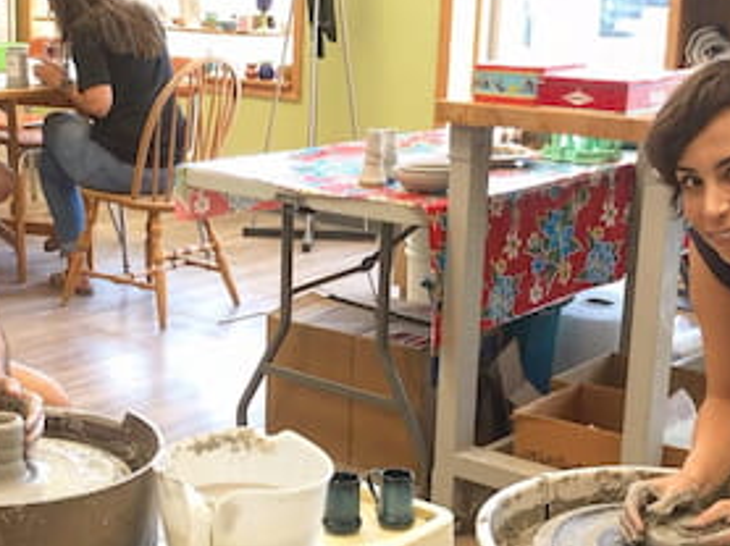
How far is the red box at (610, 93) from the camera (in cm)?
243.2
